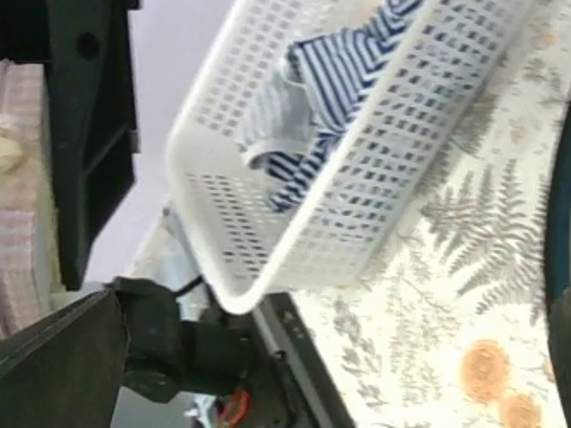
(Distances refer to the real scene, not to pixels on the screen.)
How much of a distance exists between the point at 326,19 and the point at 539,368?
392 mm

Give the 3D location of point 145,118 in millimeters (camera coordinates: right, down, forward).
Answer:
(-159, -110, 871)

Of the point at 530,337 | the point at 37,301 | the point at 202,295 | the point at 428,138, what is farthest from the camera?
the point at 202,295

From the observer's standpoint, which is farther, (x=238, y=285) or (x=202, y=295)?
(x=202, y=295)

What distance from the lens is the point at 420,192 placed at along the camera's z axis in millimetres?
561

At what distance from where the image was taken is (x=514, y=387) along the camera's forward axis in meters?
0.44

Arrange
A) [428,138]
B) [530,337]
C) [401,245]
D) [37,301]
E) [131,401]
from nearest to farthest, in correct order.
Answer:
[37,301], [530,337], [428,138], [401,245], [131,401]

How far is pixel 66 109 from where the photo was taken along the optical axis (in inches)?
9.79

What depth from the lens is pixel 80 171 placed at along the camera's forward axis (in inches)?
9.77

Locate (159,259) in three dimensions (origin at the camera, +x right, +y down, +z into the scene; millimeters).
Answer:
(-151, 55, 920)

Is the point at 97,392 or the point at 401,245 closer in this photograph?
the point at 97,392

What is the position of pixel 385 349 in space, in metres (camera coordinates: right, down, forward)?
(0.074, 0.100, 0.548)

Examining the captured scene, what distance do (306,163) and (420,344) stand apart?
197 millimetres

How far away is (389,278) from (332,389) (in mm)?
102

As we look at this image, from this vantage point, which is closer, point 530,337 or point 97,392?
point 97,392

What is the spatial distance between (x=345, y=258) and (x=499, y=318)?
13.4 cm

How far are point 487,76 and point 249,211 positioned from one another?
0.25m

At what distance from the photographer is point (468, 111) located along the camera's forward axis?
0.54 metres

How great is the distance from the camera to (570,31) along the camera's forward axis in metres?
0.48

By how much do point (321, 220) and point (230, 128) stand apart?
0.807 ft

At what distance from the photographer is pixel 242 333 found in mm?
696

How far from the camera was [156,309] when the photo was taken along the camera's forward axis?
623mm

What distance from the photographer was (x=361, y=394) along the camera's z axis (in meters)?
0.56
